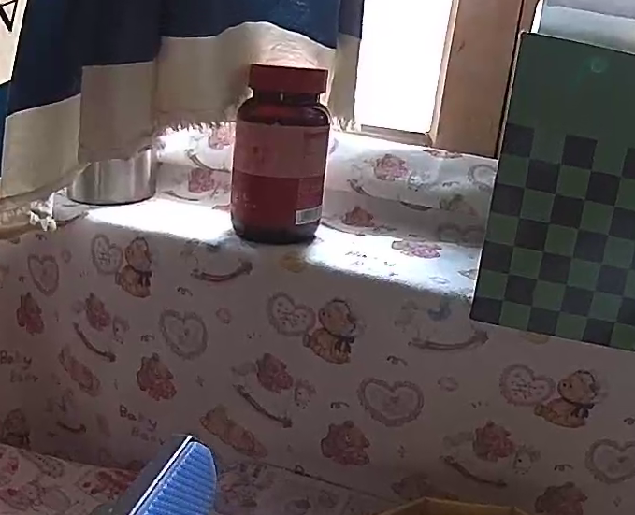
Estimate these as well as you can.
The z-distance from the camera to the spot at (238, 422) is 35 cm.
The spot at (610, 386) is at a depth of 26 cm.
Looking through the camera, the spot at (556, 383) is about 27 cm away.
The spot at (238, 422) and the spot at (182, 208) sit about 15 cm from each other.
